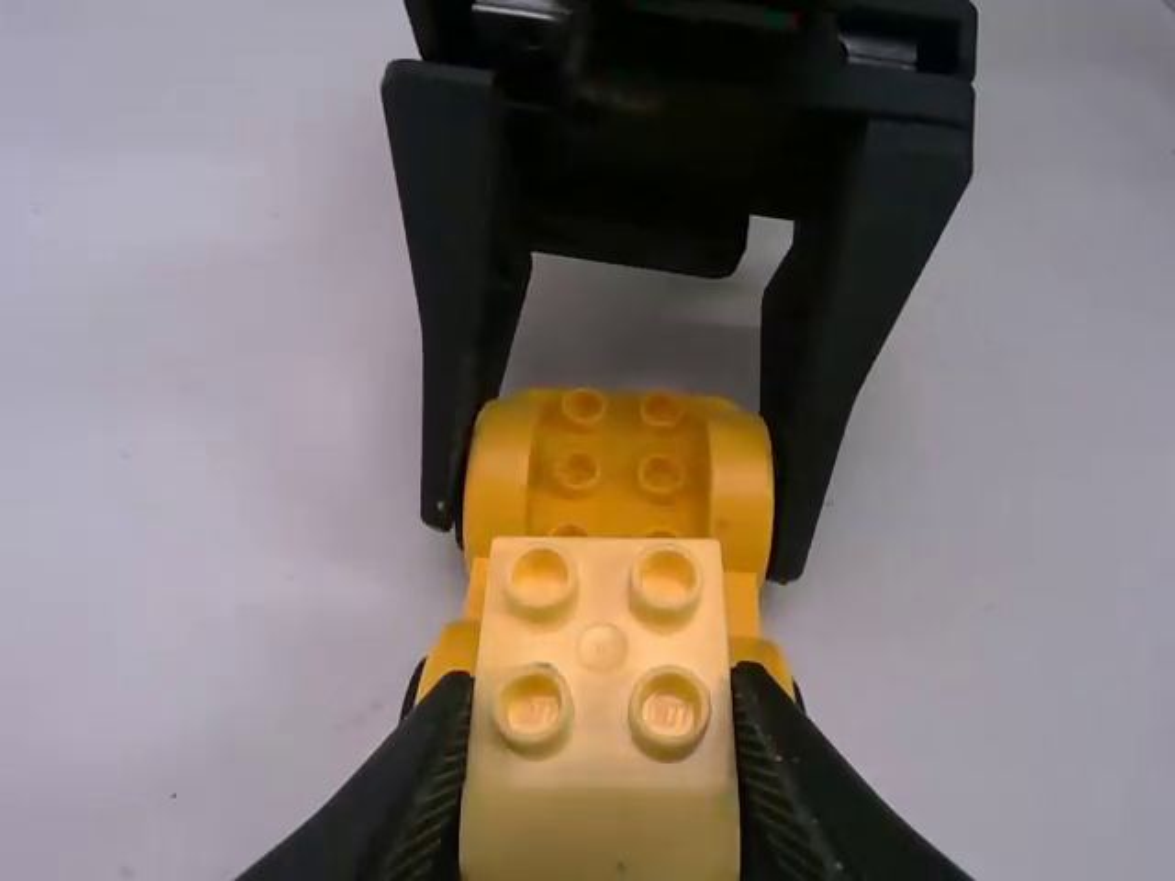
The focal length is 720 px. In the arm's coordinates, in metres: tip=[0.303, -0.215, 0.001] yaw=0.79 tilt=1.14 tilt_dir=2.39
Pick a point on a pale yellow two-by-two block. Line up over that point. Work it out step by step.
Pale yellow two-by-two block: pixel (601, 828)
Spot straight below the gripper: (606, 707)
Gap right in the image ~ -0.001 m
Gap up in the image ~ -0.016 m
Image right, in the arm's axes = (cos(yaw), sin(yaw)) = (cos(0.79), sin(0.79)) = (0.704, 0.710)
Image up, in the arm's axes = (-sin(yaw), cos(yaw)) = (-0.710, 0.704)
Move = gap right * image right + gap up * image up = -0.001 * (0.704, 0.710) + (-0.016) * (-0.710, 0.704) = (0.011, -0.012) m
Target = tip + move = (0.303, -0.215) + (0.011, -0.012) = (0.314, -0.227) m
Length of the move = sqrt(0.011**2 + (-0.012)**2) = 0.016 m
Lined up to begin with (within 0.02 m)? 0.016 < 0.02, so yes
